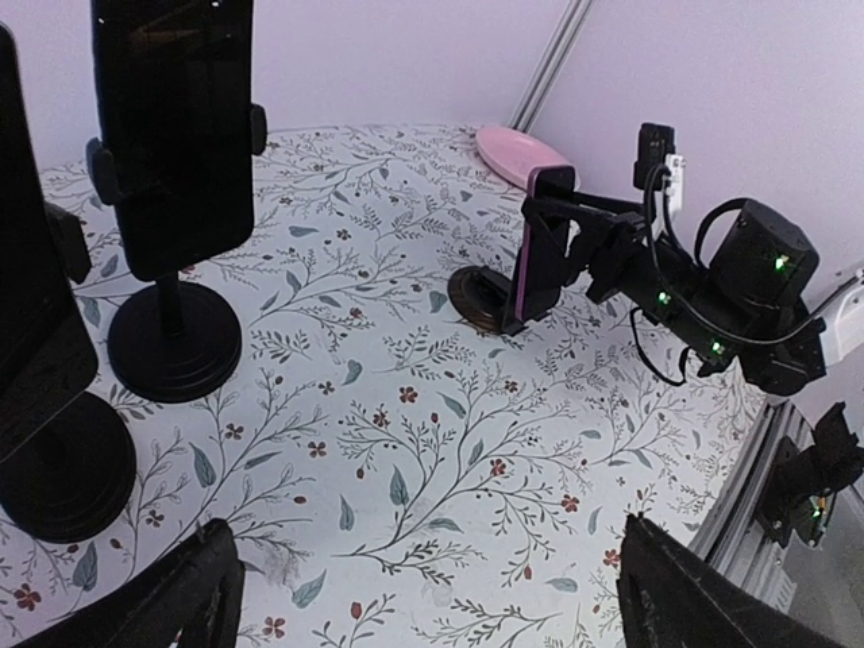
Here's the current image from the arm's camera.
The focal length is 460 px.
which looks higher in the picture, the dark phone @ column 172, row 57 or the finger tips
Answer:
the dark phone @ column 172, row 57
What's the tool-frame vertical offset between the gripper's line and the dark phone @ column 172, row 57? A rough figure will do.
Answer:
up by 5 in
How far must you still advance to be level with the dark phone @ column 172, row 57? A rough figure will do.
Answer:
4 in
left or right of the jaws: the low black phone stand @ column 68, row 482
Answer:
left
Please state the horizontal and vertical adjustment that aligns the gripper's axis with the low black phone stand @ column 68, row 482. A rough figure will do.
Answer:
left by 9 in, then down by 4 in
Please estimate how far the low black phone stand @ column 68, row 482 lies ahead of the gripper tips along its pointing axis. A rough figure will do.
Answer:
4 in
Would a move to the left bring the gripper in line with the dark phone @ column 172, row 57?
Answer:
yes
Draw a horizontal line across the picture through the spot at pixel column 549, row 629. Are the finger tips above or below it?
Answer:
above
